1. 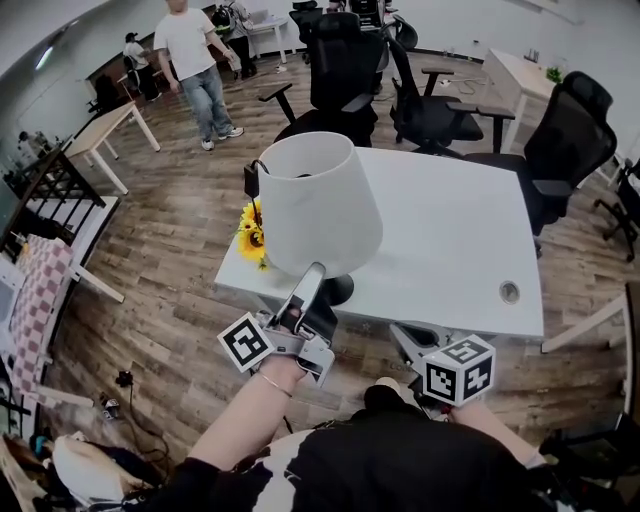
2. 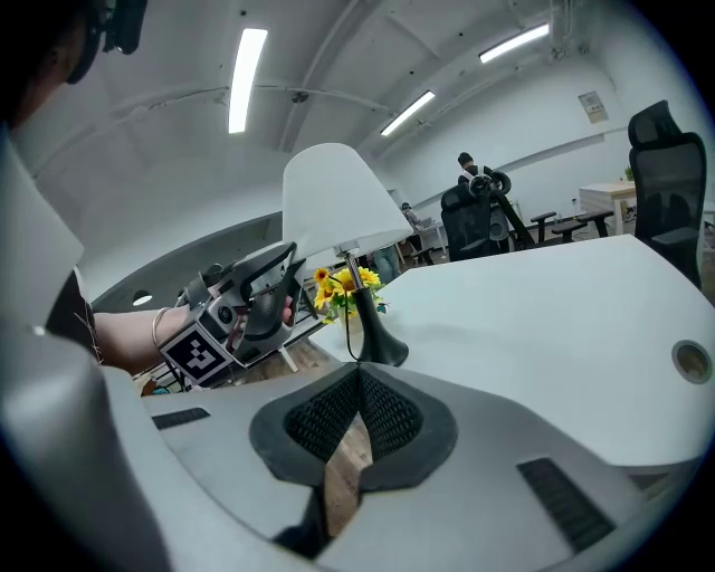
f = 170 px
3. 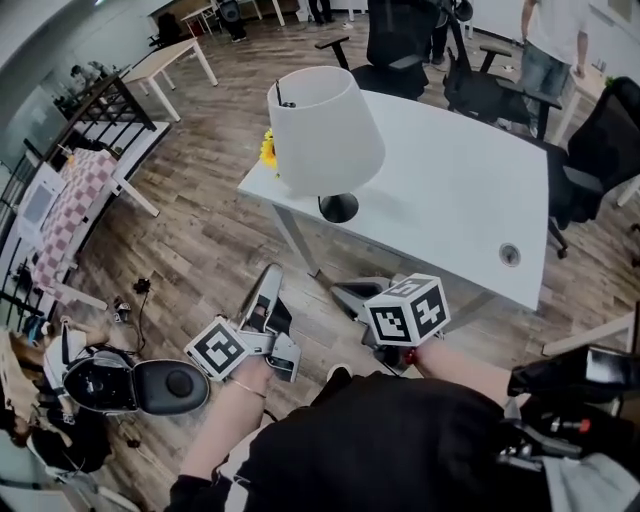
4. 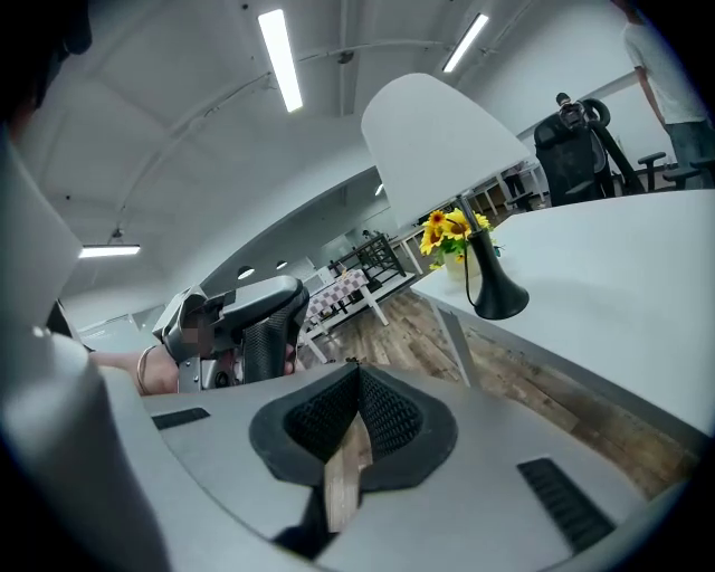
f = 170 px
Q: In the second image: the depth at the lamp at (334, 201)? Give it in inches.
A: 8.3
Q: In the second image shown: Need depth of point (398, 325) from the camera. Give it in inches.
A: 15.5
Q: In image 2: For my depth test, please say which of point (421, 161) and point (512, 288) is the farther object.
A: point (421, 161)
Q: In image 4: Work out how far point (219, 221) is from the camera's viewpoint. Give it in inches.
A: 96.5
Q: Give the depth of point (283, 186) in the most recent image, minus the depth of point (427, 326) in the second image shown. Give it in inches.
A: 88.7
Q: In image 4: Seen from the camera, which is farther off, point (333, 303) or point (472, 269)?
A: point (333, 303)
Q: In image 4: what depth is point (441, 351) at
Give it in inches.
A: 45.0
